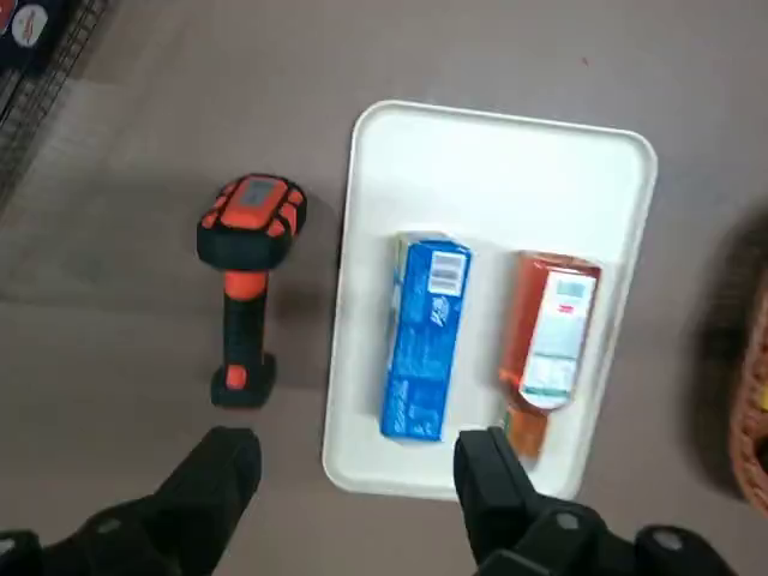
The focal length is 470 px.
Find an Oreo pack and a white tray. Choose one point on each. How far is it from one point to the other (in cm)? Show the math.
Oreo pack: pixel (427, 337), depth ≈ 38.8 cm
White tray: pixel (481, 150), depth ≈ 40.5 cm
Difference in the image plane ≈ 16.9 cm
Depth difference = 40.5 - 38.8 = 1.7 cm
Distance = √(difference in the image plane² + depth difference²) = √(16.9² + 1.7²) = 17.0 cm
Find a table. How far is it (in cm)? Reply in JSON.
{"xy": [155, 397], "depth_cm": 46.2}
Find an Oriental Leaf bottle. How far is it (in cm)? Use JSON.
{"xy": [556, 330], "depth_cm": 38.2}
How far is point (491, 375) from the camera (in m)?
0.457
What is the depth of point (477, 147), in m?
0.404
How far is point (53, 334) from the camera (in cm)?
44.5
